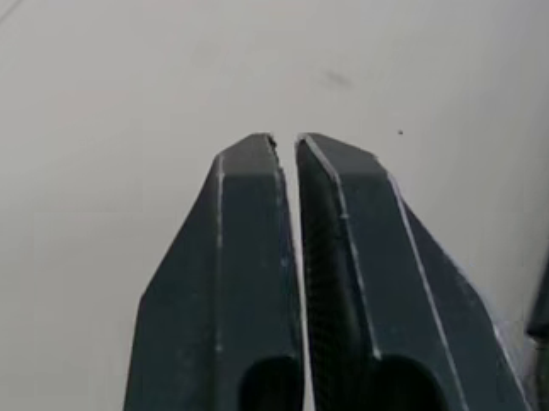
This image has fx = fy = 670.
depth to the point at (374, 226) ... 70 millimeters
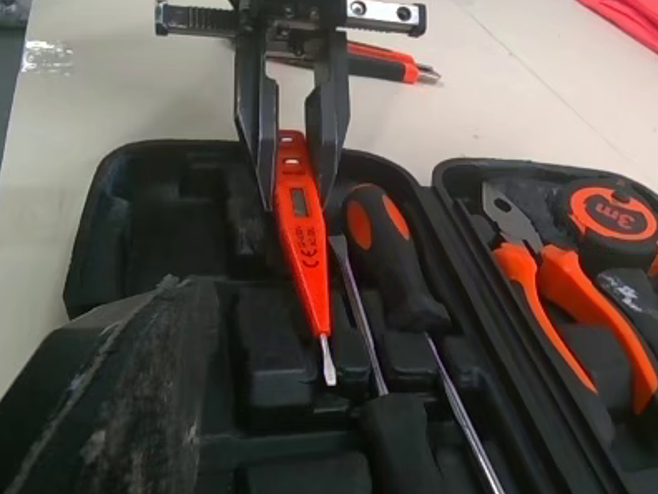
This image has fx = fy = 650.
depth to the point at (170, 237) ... 279 millimeters
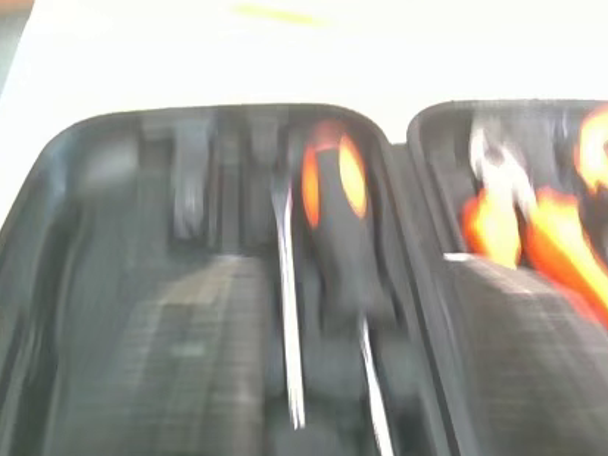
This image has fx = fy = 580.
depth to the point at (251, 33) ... 349 millimeters
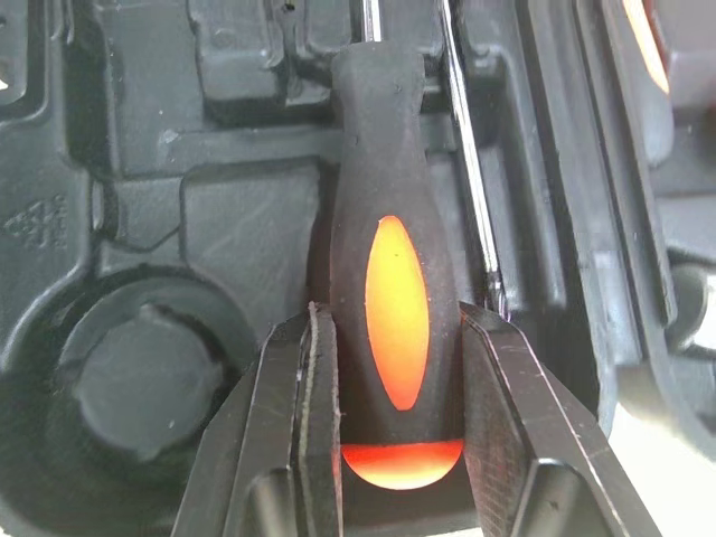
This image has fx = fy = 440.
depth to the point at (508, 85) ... 118 millimeters
